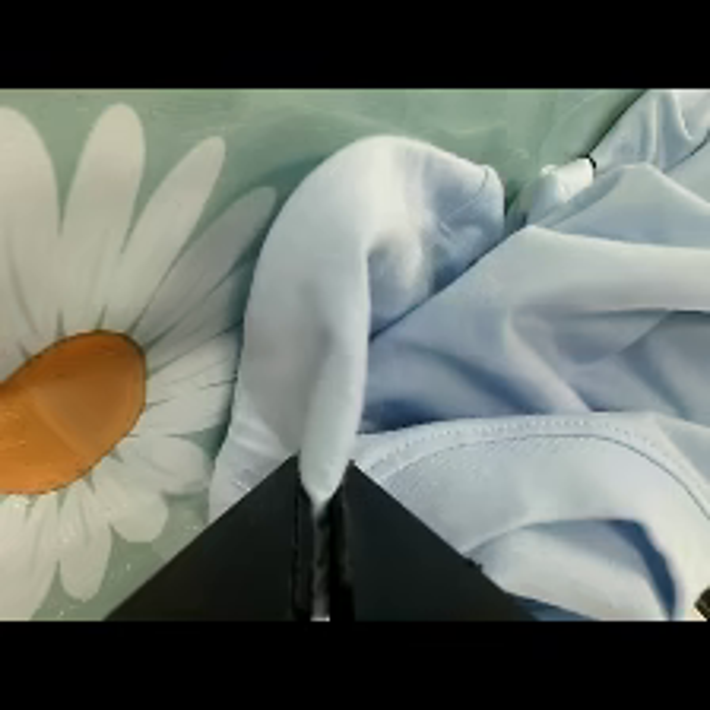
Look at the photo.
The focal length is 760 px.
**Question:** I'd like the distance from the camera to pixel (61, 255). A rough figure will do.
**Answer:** It's about 13 cm away.

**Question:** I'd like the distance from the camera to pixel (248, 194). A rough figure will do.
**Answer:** It's about 16 cm away.

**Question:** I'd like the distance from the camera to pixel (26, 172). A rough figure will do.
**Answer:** It's about 12 cm away.

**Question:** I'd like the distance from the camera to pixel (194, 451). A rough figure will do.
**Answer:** It's about 20 cm away.

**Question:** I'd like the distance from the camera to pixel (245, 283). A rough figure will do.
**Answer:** It's about 18 cm away.

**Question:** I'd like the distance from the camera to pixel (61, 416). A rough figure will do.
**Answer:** It's about 15 cm away.

